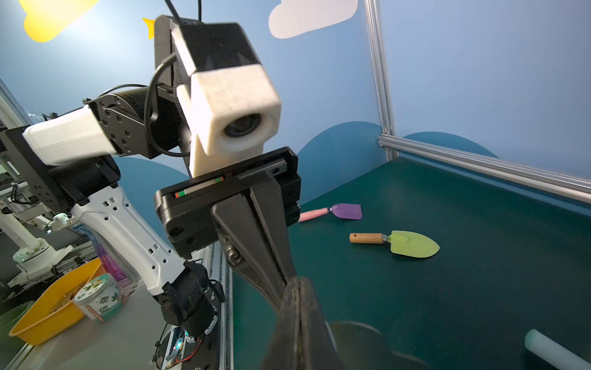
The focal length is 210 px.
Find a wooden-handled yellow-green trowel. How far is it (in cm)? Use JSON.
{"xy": [409, 243], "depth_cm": 45.9}
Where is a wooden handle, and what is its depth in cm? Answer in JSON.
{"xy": [368, 238], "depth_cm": 50.2}
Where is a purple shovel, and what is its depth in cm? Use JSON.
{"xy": [345, 211], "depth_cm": 62.7}
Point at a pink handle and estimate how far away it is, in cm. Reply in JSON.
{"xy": [315, 213], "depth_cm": 65.7}
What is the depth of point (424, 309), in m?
0.354
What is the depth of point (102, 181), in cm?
34.3
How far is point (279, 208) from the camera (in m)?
0.125
